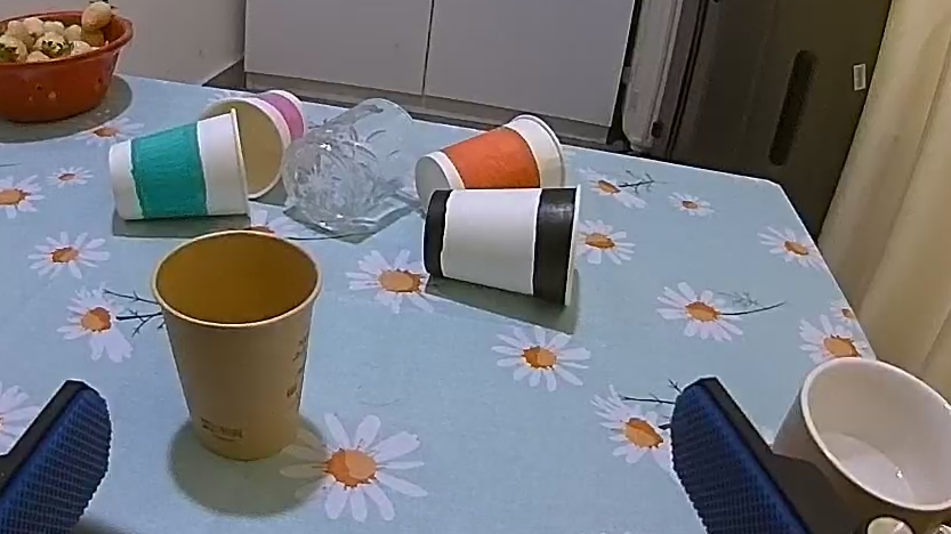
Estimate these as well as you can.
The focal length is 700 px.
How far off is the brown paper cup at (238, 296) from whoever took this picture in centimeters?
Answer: 31 cm
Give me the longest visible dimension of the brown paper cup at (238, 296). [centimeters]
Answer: 10 cm
